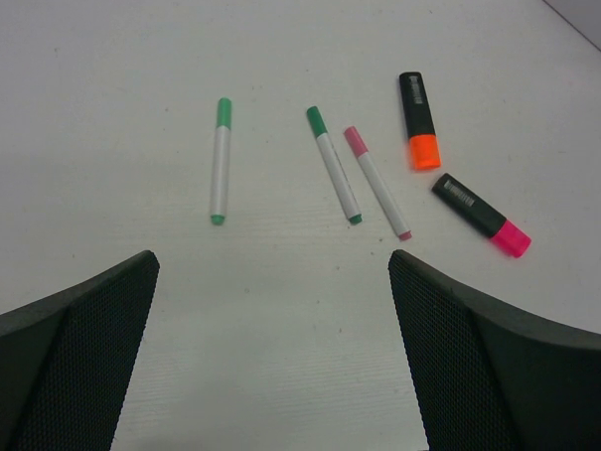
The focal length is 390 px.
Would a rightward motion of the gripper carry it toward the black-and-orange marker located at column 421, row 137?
Yes.

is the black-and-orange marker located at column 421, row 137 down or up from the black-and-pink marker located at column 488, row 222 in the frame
up

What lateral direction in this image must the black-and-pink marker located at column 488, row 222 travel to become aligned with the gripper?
left

